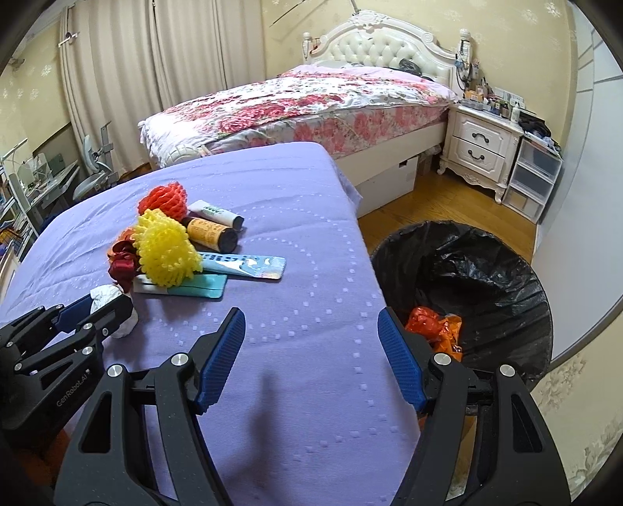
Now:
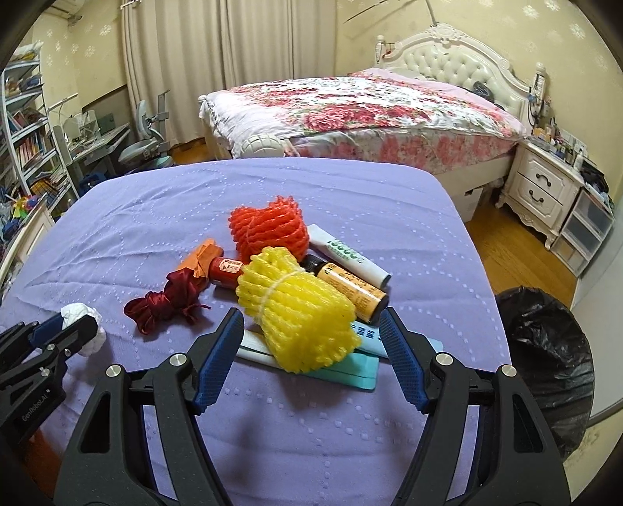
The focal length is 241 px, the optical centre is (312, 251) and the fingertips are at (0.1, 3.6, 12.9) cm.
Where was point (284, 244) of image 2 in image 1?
[161, 208]
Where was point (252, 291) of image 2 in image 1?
[137, 239]
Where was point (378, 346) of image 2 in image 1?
[227, 267]
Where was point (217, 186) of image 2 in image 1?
[141, 193]
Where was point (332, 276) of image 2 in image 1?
[195, 225]
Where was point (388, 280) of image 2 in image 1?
[241, 221]
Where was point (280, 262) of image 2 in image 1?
[153, 216]
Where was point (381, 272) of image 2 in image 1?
[234, 216]
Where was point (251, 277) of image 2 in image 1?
[136, 229]
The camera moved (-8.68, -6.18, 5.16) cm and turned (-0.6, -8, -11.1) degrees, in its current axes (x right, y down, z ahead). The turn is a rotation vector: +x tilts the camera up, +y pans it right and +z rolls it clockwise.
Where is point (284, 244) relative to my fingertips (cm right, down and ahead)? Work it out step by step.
In image 1: (161, 208)
Lens distortion: too large to triangulate
Depth by eye: about 16.7 cm
Right of the camera = (x - centre x) * depth / focal length = (284 - 312) * 16.7 / 241 = -1.9 cm
Down from the camera = (y - centre y) * depth / focal length = (244 - 251) * 16.7 / 241 = -0.5 cm
Offset = (right, down, depth) - fingertips = (-1.9, -0.5, 16.7) - (0.1, 3.6, 12.9) = (-2.0, -4.1, 3.8) cm
Is that point where the fingertips would close? no
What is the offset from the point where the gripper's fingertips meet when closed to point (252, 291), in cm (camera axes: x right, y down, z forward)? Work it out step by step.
In image 1: (137, 239)
Lens distortion: too large to triangulate
Depth by eye: about 13.5 cm
Right of the camera: about -3.5 cm
Down from the camera: about 2.4 cm
Offset = (right, down, depth) - fingertips = (-3.5, 2.4, 13.5) - (0.1, 3.6, 12.9) = (-3.6, -1.2, 0.6) cm
Is that point where the fingertips would close? maybe
